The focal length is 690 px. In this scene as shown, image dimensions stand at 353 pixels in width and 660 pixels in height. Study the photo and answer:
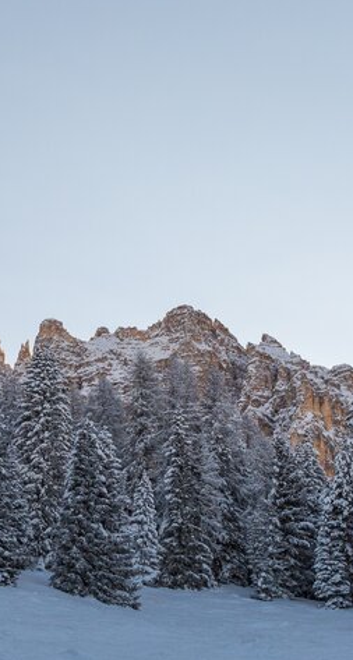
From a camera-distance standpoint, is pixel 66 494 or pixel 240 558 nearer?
pixel 66 494

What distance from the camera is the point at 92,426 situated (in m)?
32.8

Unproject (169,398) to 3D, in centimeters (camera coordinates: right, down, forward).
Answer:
(-57, 564, 5700)

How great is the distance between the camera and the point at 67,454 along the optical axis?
130ft

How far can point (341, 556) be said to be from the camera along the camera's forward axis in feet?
117

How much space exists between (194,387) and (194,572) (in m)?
25.8

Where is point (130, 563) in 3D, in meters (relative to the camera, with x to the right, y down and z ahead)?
(-2.01, 10.19, 30.13)

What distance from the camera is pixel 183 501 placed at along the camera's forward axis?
129ft

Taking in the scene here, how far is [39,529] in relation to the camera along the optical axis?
3693 centimetres

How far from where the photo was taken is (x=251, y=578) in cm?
4338

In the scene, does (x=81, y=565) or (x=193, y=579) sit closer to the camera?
(x=81, y=565)

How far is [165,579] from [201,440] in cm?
1018

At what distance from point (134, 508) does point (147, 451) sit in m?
14.2

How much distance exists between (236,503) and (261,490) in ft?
10.5

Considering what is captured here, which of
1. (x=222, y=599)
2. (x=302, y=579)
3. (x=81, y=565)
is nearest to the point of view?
(x=81, y=565)

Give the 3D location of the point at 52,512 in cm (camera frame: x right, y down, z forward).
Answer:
(-673, 992, 3759)

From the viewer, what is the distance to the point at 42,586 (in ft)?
93.8

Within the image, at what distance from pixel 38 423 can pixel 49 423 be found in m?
0.65

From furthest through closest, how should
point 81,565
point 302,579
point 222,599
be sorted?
point 302,579
point 222,599
point 81,565

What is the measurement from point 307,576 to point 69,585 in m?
17.6

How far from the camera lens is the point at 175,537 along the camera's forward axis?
38605mm

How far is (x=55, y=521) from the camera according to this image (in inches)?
1487
